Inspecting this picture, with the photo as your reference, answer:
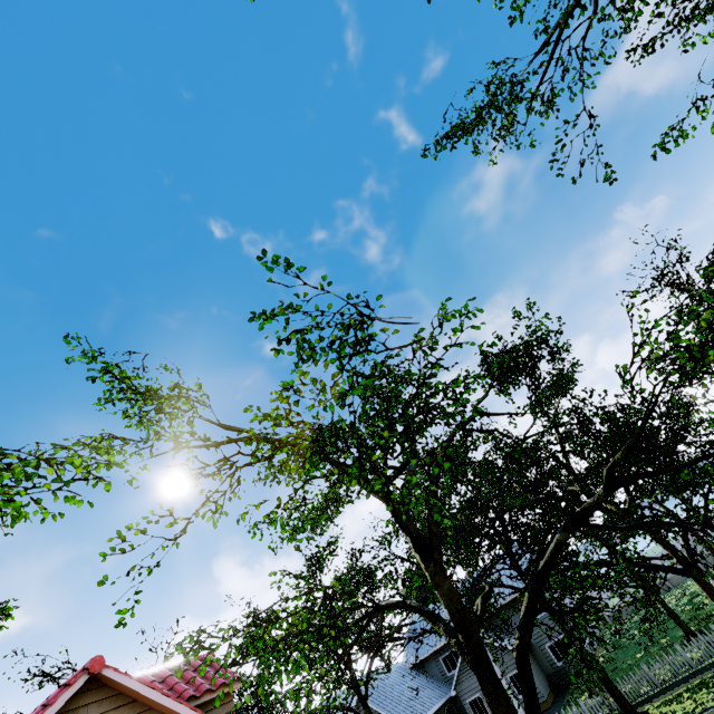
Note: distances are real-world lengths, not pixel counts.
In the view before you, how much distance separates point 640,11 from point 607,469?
18343 millimetres

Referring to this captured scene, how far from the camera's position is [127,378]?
838 cm

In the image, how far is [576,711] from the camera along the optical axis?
21516 millimetres

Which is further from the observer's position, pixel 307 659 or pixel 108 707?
pixel 108 707

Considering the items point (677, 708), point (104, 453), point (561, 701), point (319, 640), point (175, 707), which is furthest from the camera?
point (561, 701)

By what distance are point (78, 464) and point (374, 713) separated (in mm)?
32200

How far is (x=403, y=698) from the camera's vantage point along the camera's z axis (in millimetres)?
28188

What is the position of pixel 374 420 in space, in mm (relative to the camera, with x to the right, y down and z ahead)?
(222, 810, 4590)

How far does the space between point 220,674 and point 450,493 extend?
18.9 m

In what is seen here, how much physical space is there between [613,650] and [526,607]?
3397 centimetres

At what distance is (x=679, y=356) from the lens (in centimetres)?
543

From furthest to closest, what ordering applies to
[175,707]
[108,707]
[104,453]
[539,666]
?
[539,666] → [104,453] → [175,707] → [108,707]

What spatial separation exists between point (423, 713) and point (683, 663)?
1793cm

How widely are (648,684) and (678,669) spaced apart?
1.90 m

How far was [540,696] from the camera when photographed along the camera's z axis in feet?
84.2

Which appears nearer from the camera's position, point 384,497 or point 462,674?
point 384,497

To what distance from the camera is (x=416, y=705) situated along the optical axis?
1086 inches

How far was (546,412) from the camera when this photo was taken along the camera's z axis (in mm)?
12141

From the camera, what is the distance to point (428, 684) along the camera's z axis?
1217 inches

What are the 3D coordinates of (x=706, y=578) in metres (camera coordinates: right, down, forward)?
(5.34, 3.38, 5.45)

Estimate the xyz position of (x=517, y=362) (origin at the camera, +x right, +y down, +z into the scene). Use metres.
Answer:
(5.09, 0.16, 11.34)

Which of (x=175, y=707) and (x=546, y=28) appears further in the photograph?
(x=546, y=28)

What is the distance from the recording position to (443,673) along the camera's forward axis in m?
31.9
